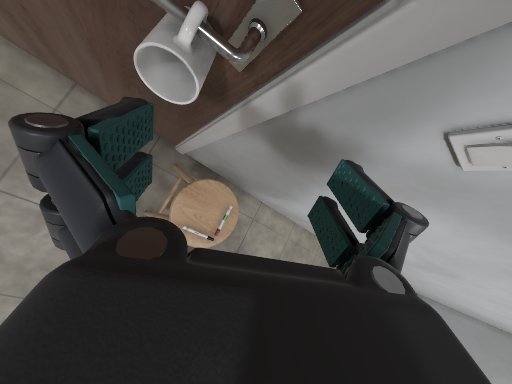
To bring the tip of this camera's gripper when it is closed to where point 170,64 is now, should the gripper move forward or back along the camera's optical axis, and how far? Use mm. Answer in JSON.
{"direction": "forward", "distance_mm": 168}

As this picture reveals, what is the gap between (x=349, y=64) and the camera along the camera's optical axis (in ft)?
0.747

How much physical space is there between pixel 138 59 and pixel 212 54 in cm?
9.6

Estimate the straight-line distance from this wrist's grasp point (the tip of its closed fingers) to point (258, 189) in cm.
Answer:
102.7

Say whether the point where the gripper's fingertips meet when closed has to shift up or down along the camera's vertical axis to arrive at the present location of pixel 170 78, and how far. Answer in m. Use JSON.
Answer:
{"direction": "up", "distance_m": 0.154}

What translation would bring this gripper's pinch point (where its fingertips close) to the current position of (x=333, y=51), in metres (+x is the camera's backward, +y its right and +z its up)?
(-0.099, 0.095, 0.147)

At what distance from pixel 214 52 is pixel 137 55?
0.104 metres

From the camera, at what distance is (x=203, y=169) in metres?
1.250

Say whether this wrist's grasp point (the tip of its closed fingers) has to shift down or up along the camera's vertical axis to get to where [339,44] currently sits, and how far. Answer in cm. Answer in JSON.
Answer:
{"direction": "up", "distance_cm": 15.0}

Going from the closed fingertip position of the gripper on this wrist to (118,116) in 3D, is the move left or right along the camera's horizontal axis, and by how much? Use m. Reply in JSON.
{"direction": "left", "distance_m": 0.047}

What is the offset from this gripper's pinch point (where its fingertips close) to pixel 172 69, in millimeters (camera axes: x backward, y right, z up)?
(-170, -119, 170)

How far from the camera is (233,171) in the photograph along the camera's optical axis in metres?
1.036

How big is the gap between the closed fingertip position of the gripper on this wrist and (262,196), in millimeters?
1170

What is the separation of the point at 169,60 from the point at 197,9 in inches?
4.42

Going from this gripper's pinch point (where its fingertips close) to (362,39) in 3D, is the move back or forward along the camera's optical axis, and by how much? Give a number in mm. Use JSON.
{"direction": "forward", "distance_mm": 73}

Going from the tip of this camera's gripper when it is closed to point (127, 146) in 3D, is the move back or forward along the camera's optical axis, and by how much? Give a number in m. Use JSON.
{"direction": "back", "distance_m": 0.042}

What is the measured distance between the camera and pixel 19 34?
67.5 cm

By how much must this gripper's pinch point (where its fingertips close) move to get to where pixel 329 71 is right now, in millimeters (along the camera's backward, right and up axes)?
(-120, 98, 137)

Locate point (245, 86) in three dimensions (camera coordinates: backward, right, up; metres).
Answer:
(-0.371, -0.020, 0.197)

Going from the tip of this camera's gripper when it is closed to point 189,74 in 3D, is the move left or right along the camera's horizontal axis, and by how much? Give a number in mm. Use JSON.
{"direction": "left", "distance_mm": 97}
